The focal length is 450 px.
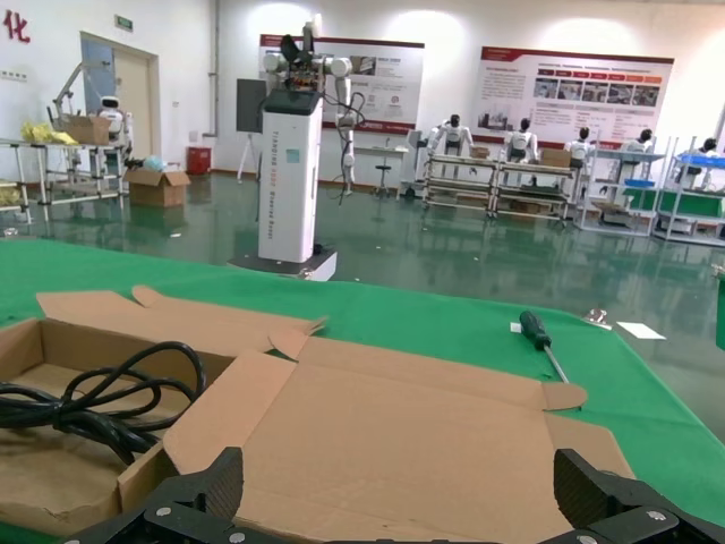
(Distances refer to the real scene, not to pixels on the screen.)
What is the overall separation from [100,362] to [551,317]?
0.66 metres

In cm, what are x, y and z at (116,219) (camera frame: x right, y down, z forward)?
(-246.9, -54.9, 437.1)

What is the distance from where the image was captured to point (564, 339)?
0.67 m

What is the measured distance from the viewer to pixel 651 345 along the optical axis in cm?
275.1

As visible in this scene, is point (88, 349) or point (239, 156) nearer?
point (88, 349)

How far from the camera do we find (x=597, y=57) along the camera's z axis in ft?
20.07

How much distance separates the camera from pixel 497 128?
6.55 metres

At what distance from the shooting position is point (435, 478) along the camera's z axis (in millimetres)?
305

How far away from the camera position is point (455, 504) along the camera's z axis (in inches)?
11.21

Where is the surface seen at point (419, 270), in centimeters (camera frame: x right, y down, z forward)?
(46.5, -3.7, 379.2)

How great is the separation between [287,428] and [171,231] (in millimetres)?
4191

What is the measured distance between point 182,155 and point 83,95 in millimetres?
1671

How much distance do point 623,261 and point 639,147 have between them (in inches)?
95.00

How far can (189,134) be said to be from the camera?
701.3 cm

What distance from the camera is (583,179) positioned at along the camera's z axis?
244.27 inches

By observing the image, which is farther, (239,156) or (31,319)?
(239,156)

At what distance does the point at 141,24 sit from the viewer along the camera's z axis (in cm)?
598.5

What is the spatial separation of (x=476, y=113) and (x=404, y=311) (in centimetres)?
652.6

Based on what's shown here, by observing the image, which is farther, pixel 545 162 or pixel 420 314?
pixel 545 162

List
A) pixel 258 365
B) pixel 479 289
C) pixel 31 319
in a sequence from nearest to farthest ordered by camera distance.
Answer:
pixel 258 365 → pixel 31 319 → pixel 479 289

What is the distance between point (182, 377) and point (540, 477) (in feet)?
1.13

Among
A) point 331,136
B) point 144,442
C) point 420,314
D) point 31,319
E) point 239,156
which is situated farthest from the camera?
point 239,156

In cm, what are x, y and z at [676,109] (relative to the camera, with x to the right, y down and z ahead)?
(431.6, -228.8, 607.1)
